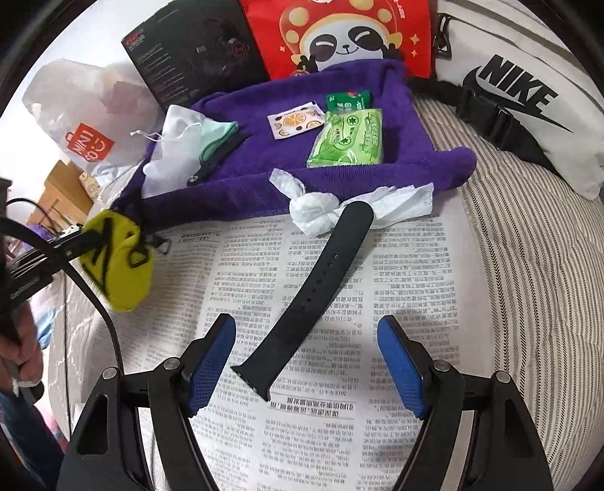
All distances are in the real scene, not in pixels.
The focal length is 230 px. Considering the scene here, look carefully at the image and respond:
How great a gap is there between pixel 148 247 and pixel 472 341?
230 millimetres

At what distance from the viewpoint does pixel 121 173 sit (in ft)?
1.118

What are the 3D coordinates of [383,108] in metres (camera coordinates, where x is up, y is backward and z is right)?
(0.160, -0.205, 0.084)

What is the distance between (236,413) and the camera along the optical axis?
0.381 ft

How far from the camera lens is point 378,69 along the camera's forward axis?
0.203 metres

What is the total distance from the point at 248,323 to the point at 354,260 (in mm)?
80

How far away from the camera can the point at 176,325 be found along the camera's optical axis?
0.509 feet

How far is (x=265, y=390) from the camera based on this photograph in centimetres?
12.1

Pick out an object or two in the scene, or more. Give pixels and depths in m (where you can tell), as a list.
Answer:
- newspaper (396, 301): 0.128 m
- black watch strap (320, 287): 0.139 m
- striped mattress (528, 264)
- crumpled white tissue (320, 211): 0.143 m
- white Nike bag (509, 93)

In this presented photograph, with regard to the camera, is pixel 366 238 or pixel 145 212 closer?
pixel 366 238

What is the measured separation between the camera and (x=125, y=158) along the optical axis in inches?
12.36

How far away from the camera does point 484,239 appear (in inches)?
5.09

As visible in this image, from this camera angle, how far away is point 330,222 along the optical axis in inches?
5.76

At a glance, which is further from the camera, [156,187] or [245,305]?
[156,187]

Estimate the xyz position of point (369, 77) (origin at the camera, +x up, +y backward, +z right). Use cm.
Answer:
(21.9, -21.4, 7.6)

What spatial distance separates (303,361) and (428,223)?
0.122m

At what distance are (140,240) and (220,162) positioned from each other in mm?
129

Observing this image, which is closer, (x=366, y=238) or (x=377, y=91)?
(x=366, y=238)
